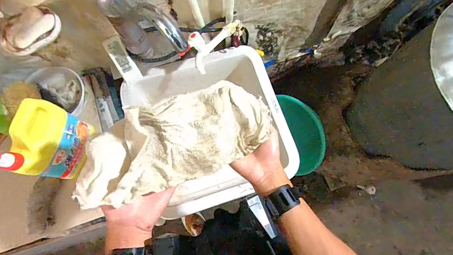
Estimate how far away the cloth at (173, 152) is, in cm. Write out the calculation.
Edge pixels: (72, 193), (272, 121)
True span ≈ 31.7 cm
Span in pixels = √((272 − 72)² + (193 − 121)²) = 213 px
Focal length ≈ 240 px
Depth = focal length × true span ÷ span in pixels = 240 × 31.7 ÷ 213 = 35.7 cm
